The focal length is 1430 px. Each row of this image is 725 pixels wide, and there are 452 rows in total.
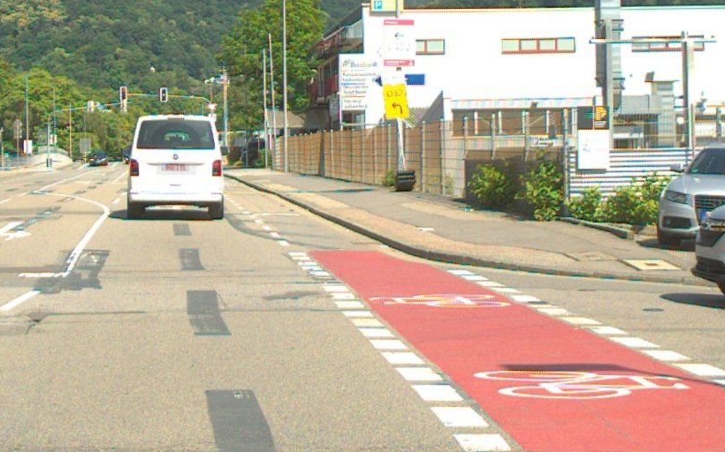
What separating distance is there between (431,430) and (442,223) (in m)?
16.3

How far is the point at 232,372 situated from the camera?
9259 mm

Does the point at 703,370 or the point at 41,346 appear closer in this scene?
the point at 703,370

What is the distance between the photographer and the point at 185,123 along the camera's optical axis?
26.8m

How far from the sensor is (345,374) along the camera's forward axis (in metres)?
9.18

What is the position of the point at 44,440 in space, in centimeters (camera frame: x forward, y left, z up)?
(722, 162, -104)

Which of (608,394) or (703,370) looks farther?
(703,370)

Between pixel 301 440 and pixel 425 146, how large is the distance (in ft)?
92.8

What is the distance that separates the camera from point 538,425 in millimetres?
7764

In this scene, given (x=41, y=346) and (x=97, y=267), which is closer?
(x=41, y=346)

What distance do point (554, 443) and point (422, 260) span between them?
1120cm

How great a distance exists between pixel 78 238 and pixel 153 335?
11378 millimetres

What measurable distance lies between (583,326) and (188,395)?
4.40 m

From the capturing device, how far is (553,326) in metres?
12.0

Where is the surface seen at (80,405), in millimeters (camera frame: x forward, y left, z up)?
(8133, 1611, -984)

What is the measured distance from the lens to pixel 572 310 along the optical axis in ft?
43.3

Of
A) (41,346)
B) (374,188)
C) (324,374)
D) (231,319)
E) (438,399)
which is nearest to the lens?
(438,399)

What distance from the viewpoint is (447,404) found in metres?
8.23

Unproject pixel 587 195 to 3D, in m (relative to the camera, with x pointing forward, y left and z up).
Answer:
(23.18, -3.56, 0.48)

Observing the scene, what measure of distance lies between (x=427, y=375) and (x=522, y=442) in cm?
202

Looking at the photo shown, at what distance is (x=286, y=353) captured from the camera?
33.2ft

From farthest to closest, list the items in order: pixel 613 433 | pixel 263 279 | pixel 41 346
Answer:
pixel 263 279, pixel 41 346, pixel 613 433

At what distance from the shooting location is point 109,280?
15.9m
